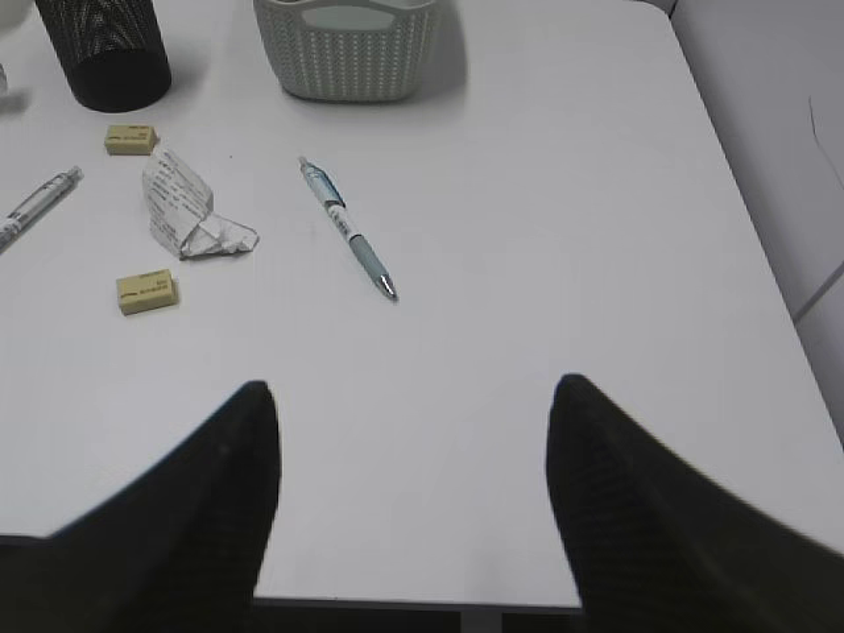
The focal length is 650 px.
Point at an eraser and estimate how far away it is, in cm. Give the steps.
Position in the image: (150, 290)
Endpoints: (142, 275), (149, 308)
Size in pixels = √((149 − 142)² + (308 − 275)²) = 34 px
Actual size ≈ 2.2 cm
Distance from the camera = focal length × actual size ÷ size in pixels = 650 × 2.2 ÷ 34 = 42.1 cm
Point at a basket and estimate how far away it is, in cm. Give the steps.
Position in the image: (332, 49)
Endpoints: (265, 50), (430, 50)
Size in pixels = 430 − 265 = 165 px
Actual size ≈ 12.8 cm
Distance from the camera = focal length × actual size ÷ size in pixels = 650 × 12.8 ÷ 165 = 50.4 cm
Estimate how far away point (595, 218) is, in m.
0.479
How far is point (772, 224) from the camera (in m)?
0.490
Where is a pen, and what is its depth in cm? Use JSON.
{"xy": [318, 178], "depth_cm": 47.6}
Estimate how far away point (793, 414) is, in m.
0.390
